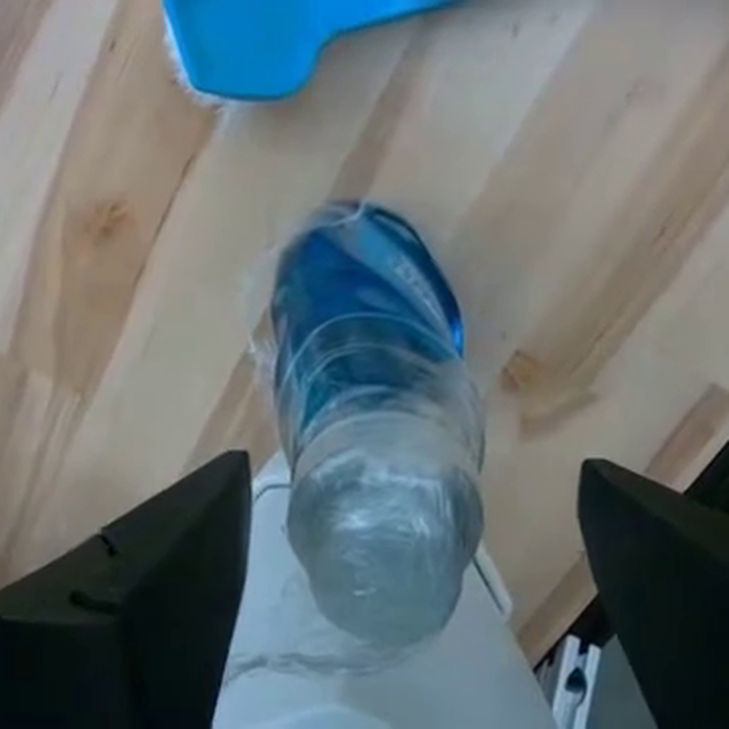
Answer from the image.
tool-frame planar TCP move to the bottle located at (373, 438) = 1 centimetre left, then 1 centimetre up
